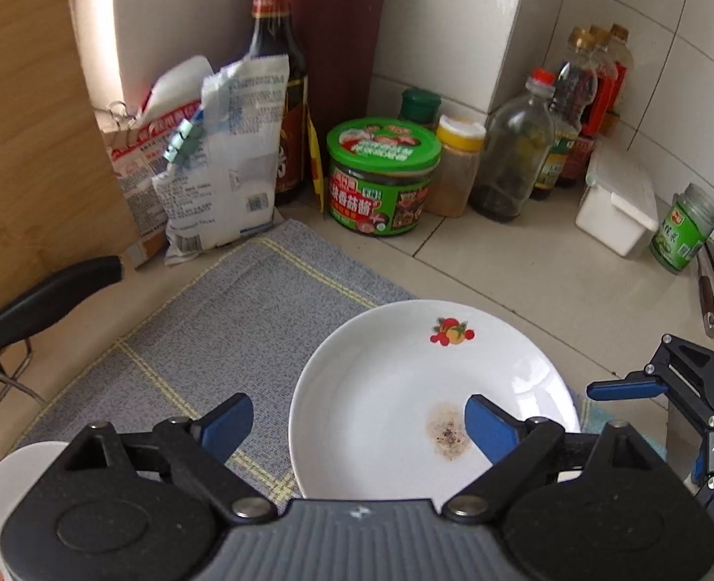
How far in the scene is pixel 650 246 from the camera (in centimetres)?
42.4

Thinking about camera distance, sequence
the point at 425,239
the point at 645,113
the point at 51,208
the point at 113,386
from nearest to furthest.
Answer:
the point at 51,208 → the point at 113,386 → the point at 425,239 → the point at 645,113

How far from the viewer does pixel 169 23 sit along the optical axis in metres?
0.240

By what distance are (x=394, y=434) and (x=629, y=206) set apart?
0.371 m

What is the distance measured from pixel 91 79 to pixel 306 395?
1.235ft

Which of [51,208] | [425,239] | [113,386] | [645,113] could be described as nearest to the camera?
[51,208]

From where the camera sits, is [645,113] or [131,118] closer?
[131,118]

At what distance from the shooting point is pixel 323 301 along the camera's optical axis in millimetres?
281

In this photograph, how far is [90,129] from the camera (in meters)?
0.181

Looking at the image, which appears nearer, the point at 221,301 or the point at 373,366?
the point at 373,366

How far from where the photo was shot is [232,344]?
24.8 centimetres

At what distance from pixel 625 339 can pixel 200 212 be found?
0.410m

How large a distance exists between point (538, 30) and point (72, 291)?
19.52 inches

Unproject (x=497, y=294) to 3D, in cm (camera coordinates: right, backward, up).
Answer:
(12.5, -31.1, -0.3)

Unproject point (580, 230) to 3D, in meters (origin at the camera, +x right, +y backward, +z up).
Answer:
(0.290, -0.411, 0.082)

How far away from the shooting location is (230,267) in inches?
11.38

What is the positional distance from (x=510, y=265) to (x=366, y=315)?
7.36 inches

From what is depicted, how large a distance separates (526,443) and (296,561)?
0.207ft

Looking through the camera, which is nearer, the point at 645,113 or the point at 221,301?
the point at 221,301

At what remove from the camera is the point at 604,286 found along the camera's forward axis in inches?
13.61

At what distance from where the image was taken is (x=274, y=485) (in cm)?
18.8

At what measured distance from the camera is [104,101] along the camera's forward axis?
0.267 meters

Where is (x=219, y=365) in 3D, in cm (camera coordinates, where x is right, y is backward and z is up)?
(-9.4, -23.6, -5.0)
